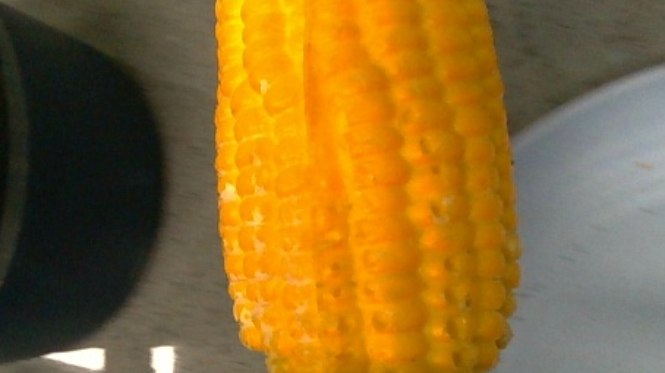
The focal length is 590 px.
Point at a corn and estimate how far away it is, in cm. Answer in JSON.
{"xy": [363, 174], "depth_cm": 7.2}
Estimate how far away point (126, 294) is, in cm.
27.8
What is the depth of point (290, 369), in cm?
7.6
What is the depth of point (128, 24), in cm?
29.5
